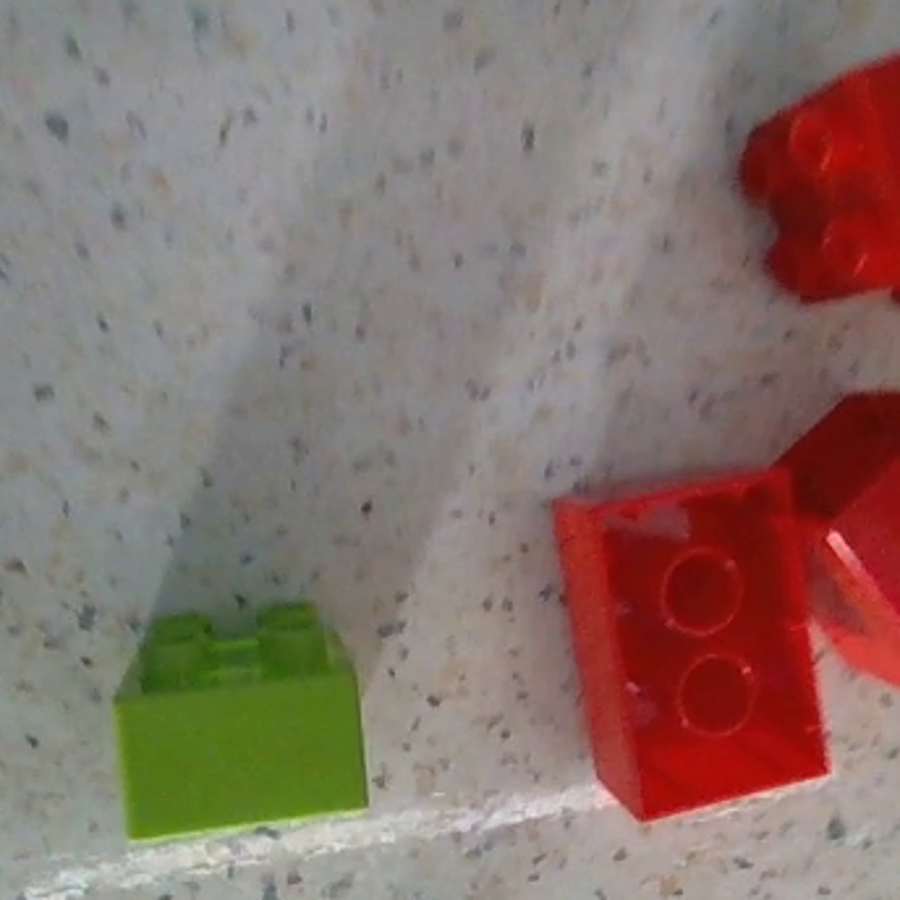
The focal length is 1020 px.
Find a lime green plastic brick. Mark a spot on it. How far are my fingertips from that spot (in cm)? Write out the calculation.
Where the fingertips would meet: at (437, 859), depth ≈ 9.3 cm
Lime green plastic brick: at (234, 728), depth ≈ 13.2 cm
Ahead = object depth - fingertip depth = 13.2 - 9.3 = 3.9 cm
Right of the fingertips ≈ -2.6 cm
Down from the fingertips ≈ -0.3 cm
Distance = √(ahead² + right² + down²) = √(3.9² + (-2.6)² + (-0.3)²) = 4.7 cm
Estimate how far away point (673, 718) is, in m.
0.152
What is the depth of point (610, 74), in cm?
16.7
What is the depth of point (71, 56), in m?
0.152
